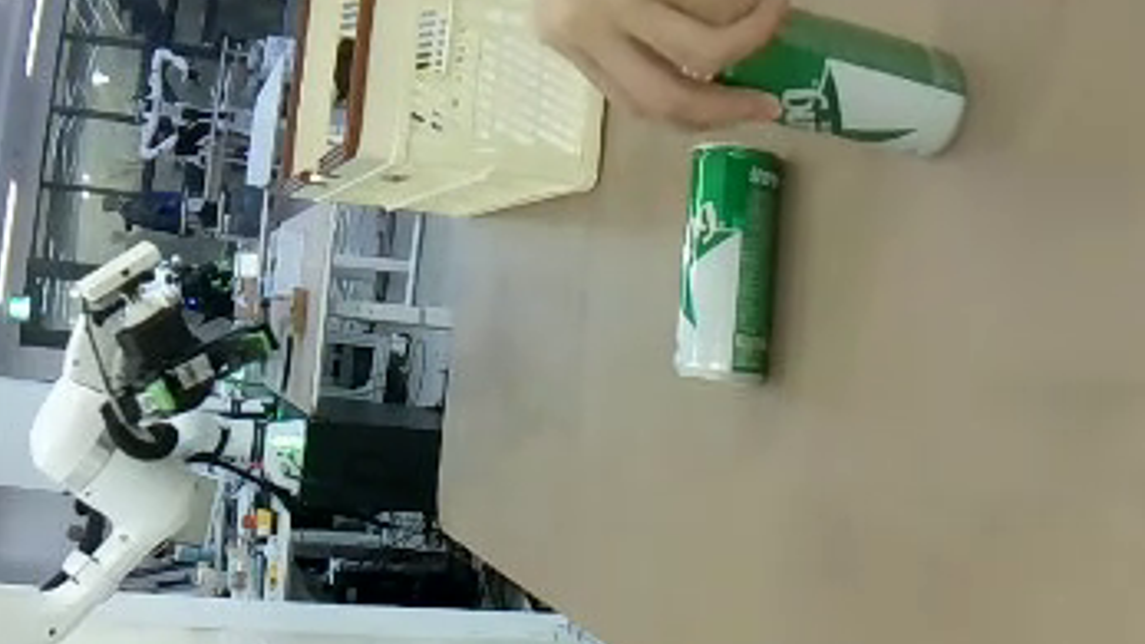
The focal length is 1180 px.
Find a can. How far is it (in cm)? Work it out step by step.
Position in the image: (734, 196)
Opposite edges: (719, 381), (739, 147)
Size in pixels = √((739 − 719)² + (381 − 147)²) = 235 px
Physical size ≈ 13.4 cm
Depth = focal length × physical size ÷ size in pixels = 1180 × 13.4 ÷ 235 = 67.3 cm
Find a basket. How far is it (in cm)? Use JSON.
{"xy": [433, 97], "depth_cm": 88.2}
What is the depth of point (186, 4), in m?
5.435
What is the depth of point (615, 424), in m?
0.869
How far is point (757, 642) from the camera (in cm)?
65.5
